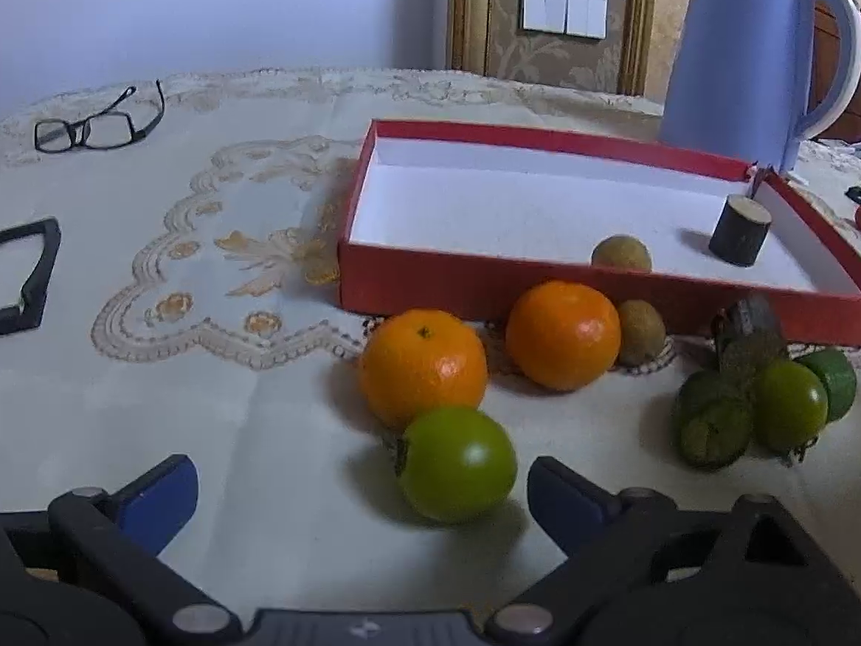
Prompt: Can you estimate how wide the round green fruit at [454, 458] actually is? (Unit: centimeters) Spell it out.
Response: three centimetres

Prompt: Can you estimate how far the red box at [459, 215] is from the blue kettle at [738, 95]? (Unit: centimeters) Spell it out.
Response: thirty-two centimetres

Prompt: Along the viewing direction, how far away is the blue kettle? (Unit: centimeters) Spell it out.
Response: thirty-eight centimetres

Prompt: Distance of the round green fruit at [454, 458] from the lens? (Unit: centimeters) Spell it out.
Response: fourteen centimetres

